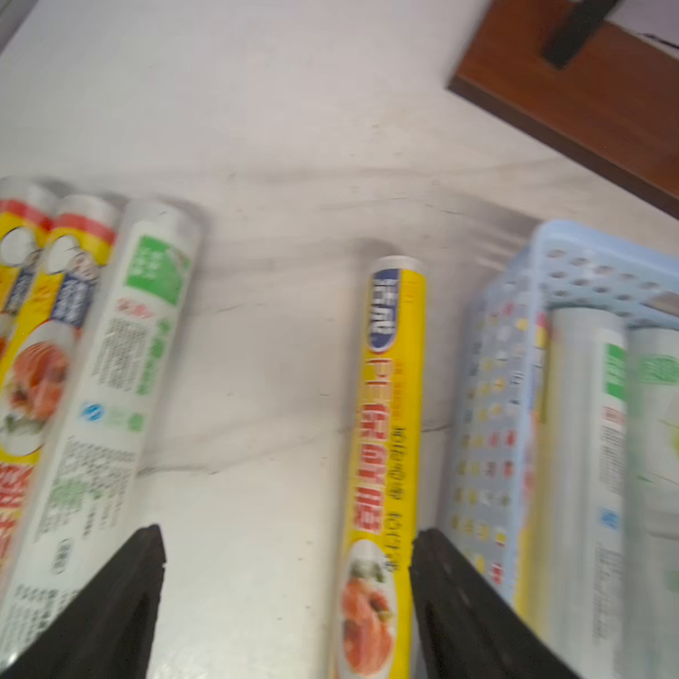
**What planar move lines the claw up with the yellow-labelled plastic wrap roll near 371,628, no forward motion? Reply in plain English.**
Pointing the fingers straight at the yellow-labelled plastic wrap roll near 371,628 calls for a shift of 4 centimeters to the right and 13 centimeters down.

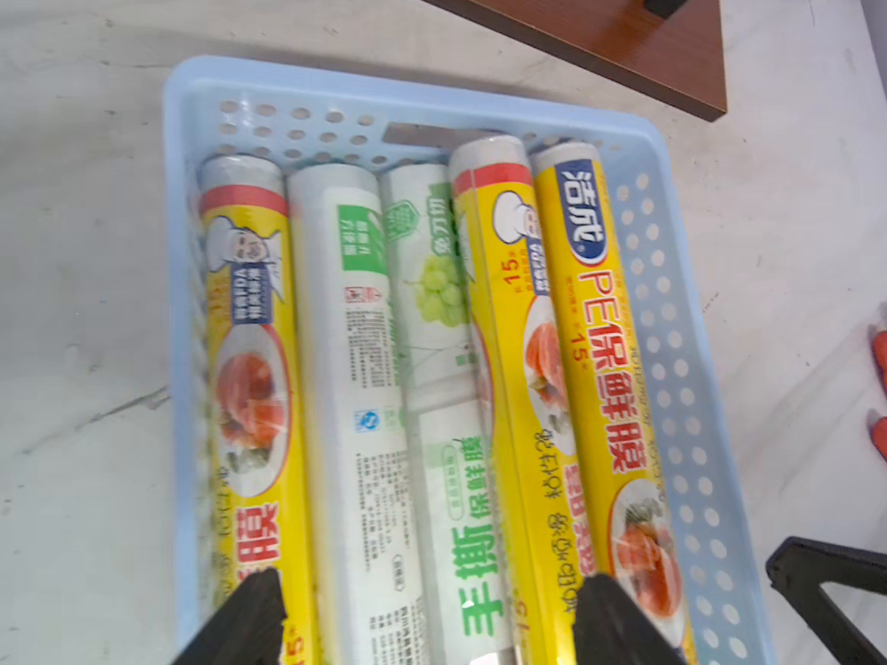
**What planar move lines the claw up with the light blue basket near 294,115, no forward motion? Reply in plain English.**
Pointing the fingers straight at the light blue basket near 294,115 calls for a shift of 6 centimeters to the left and 6 centimeters up.

